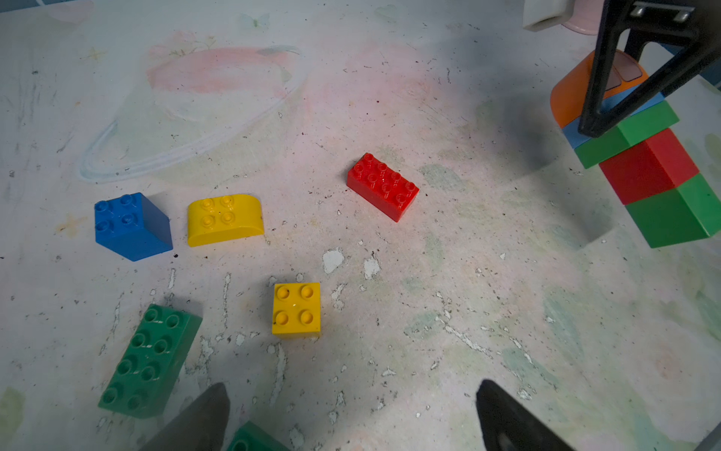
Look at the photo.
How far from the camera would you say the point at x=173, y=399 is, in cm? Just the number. 18.0
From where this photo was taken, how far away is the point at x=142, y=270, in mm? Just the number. 213
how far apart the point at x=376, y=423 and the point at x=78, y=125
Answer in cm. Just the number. 39.8
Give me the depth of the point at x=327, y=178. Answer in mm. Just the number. 260
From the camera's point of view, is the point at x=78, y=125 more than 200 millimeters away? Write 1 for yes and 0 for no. 1
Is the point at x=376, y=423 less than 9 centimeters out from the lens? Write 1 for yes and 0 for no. 0
